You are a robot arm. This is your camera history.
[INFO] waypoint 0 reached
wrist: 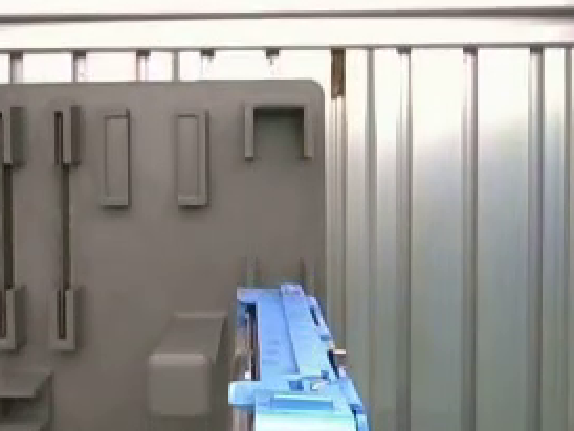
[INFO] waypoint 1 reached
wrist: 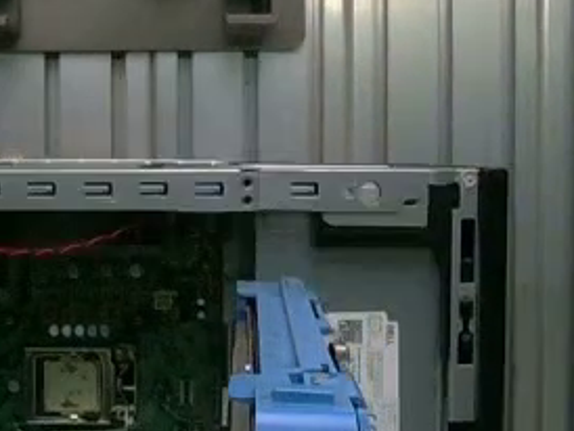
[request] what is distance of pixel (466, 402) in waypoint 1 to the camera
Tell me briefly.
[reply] Approximately 35.0 centimeters.
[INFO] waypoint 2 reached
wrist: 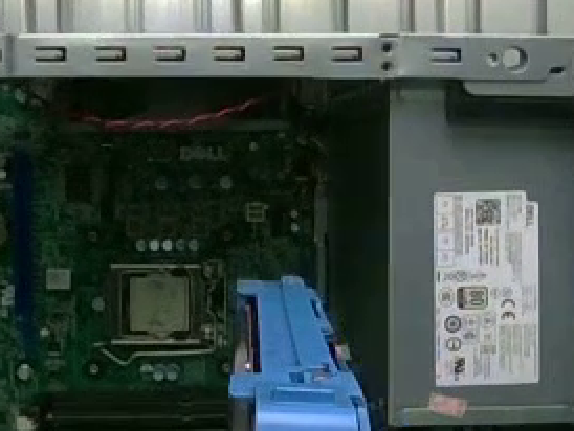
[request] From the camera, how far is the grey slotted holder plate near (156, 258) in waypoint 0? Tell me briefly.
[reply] I'd estimate 50.0 centimeters.
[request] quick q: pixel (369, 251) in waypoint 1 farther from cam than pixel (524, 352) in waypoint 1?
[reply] No.
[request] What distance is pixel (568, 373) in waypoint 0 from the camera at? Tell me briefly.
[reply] Maybe 52.0 centimeters.
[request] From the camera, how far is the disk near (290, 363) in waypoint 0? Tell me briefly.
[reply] I'd say 17.8 centimeters.
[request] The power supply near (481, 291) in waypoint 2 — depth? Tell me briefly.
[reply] That's 33.8 centimeters.
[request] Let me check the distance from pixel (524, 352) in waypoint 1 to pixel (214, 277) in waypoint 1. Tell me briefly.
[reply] I'd say 20.0 centimeters.
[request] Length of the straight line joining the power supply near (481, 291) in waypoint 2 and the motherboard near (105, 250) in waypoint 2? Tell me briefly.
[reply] Approximately 21.5 centimeters.
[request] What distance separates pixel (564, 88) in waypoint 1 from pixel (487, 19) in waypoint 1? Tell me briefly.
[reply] About 6.5 centimeters apart.
